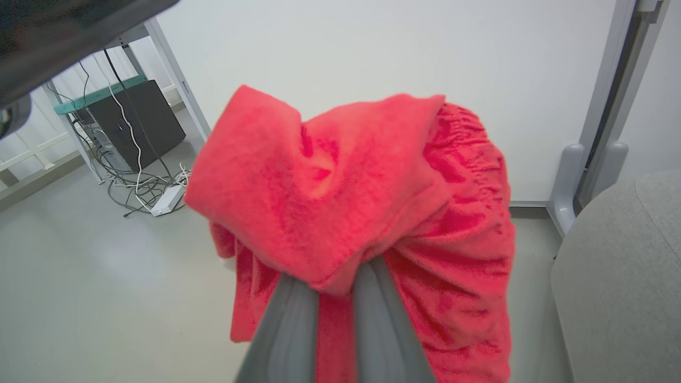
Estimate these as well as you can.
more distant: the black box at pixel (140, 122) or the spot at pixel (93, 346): the black box at pixel (140, 122)
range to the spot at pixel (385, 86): 587 millimeters
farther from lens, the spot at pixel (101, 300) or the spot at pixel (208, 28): the spot at pixel (101, 300)
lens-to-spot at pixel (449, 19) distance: 477 millimeters
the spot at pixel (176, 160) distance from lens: 1660 millimeters
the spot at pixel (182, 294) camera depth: 754 millimeters
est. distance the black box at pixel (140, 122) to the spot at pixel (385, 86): 1697 millimeters
